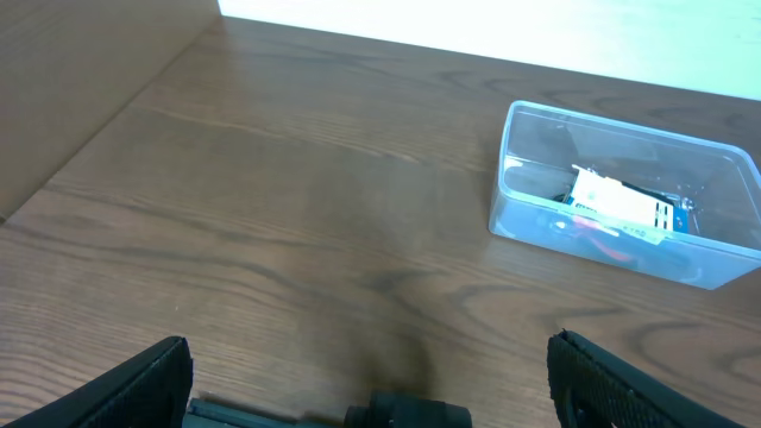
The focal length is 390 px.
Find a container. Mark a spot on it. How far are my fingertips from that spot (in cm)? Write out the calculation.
Where the fingertips would meet: at (379, 351), depth ≈ 9.5 cm
Container: at (698, 171), depth ≈ 53.7 cm
Ahead = object depth - fingertip depth = 53.7 - 9.5 = 44.2 cm
Right of the fingertips ≈ 44.4 cm
Down from the fingertips ≈ -9.4 cm
Straight-line distance = √(ahead² + right² + down²) = √(44.2² + 44.4² + (-9.4)²) = 63.4 cm
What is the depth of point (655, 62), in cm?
72.9
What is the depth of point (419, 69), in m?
0.758
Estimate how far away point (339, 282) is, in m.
0.470
